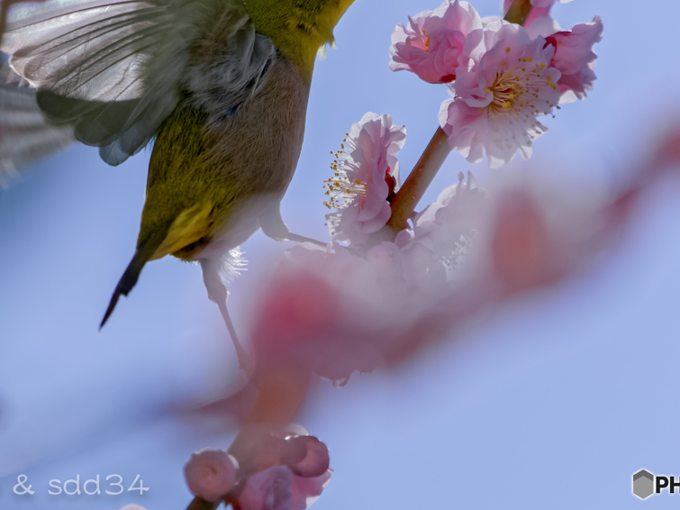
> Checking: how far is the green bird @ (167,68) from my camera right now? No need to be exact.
around 0.24 meters
